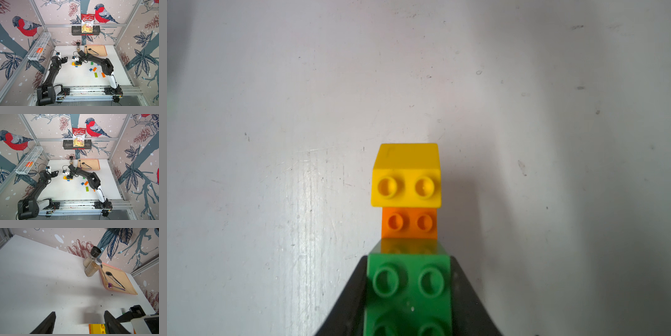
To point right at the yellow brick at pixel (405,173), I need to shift 0.1 centimetres to the left and 3.6 centimetres up.
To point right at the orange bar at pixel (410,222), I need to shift 0.2 centimetres to the right and 1.4 centimetres up.
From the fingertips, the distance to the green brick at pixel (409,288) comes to 1.9 centimetres.
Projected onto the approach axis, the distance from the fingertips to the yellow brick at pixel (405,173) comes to 1.6 centimetres.
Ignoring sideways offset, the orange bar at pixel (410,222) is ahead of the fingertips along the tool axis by 1.0 centimetres.
